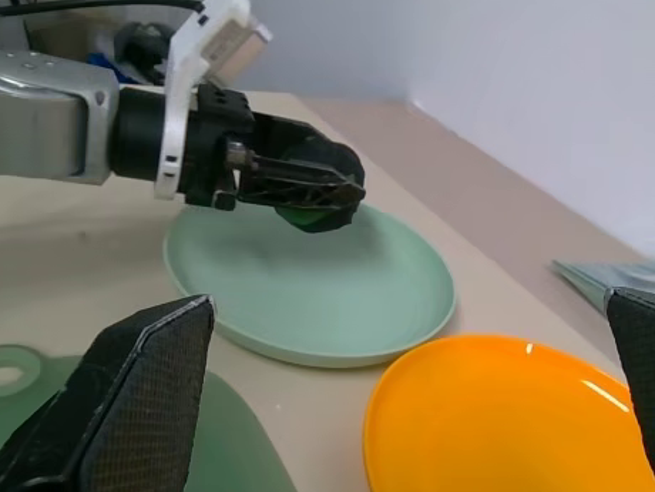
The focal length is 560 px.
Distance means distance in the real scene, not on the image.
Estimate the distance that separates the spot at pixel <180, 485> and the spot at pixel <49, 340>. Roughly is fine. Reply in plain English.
As the crow flies, the spot at pixel <180, 485> to the spot at pixel <49, 340> is 10 inches.
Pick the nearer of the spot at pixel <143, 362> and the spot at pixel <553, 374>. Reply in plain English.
The spot at pixel <143, 362> and the spot at pixel <553, 374> differ in depth, and the closer of them is the spot at pixel <143, 362>.
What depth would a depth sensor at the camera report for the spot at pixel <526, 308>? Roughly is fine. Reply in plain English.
As far as I can tell, the spot at pixel <526, 308> is 16 inches from the camera.
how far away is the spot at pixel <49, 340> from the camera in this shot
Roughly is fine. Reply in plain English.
From the lens, the spot at pixel <49, 340> is about 12 inches away.
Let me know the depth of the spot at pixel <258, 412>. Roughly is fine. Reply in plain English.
The camera sees the spot at pixel <258, 412> at a depth of 11 inches.
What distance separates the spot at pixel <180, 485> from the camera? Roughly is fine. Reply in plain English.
The estimated depth of the spot at pixel <180, 485> from the camera is 3 inches.
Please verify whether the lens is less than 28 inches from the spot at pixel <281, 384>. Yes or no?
Yes
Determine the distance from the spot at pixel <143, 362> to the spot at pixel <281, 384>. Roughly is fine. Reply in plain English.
The distance of the spot at pixel <143, 362> from the spot at pixel <281, 384> is about 9 inches.
